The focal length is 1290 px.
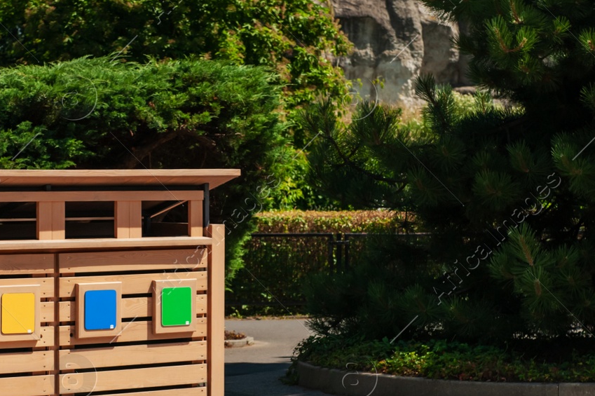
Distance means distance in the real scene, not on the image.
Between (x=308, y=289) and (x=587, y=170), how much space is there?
12.0ft

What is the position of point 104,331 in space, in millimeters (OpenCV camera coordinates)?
(-1412, 978, 9340)

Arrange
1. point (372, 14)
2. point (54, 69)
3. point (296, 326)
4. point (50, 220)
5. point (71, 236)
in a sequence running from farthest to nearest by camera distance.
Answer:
point (372, 14), point (296, 326), point (54, 69), point (71, 236), point (50, 220)

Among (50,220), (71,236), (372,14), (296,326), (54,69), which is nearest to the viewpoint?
(50,220)

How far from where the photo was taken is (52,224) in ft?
30.2

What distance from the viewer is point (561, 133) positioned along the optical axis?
12597 millimetres

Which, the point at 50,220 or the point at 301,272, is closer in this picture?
the point at 50,220

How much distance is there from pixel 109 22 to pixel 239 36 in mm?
2694

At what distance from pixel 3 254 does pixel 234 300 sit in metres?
14.4

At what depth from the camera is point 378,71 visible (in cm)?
4127

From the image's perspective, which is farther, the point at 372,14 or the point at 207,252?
the point at 372,14

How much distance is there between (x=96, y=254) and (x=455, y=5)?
4.84m

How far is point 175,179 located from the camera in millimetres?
9681

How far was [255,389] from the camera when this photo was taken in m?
13.5

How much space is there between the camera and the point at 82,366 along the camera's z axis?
9.27m

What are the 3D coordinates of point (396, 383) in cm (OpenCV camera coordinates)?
(95, 178, 1247)

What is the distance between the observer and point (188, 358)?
9770 millimetres

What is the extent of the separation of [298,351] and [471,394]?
2789mm

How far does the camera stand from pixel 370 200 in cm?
1368

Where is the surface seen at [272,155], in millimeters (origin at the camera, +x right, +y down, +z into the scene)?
(-323, -559, 16930)

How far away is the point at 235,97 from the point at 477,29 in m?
4.07

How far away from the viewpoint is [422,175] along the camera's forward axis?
12972mm

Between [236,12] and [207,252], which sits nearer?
[207,252]
